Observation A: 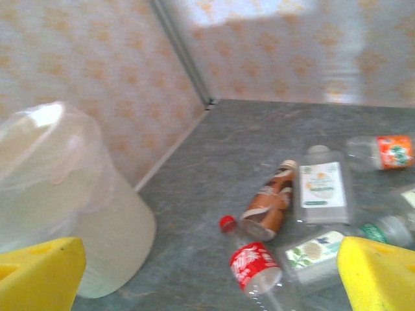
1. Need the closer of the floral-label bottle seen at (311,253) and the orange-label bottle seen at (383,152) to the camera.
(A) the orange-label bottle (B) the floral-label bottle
(B) the floral-label bottle
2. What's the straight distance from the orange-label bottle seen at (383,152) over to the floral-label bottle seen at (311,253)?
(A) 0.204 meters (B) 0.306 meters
(A) 0.204 meters
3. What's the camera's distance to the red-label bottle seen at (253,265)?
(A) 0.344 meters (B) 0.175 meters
(A) 0.344 meters
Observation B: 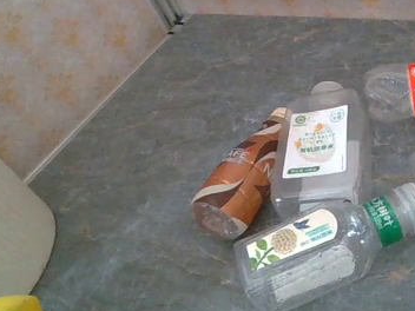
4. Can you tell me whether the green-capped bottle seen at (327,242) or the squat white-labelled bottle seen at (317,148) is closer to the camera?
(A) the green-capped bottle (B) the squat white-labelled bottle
(A) the green-capped bottle
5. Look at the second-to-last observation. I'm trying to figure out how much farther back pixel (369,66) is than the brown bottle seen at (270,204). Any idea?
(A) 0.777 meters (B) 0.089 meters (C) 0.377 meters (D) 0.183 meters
(B) 0.089 meters
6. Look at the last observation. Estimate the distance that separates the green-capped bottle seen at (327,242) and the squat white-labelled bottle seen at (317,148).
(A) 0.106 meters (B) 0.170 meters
(A) 0.106 meters
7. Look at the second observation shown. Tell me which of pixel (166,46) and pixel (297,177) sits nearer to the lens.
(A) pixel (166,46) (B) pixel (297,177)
(B) pixel (297,177)
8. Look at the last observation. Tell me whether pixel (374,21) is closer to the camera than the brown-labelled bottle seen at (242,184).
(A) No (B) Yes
(A) No
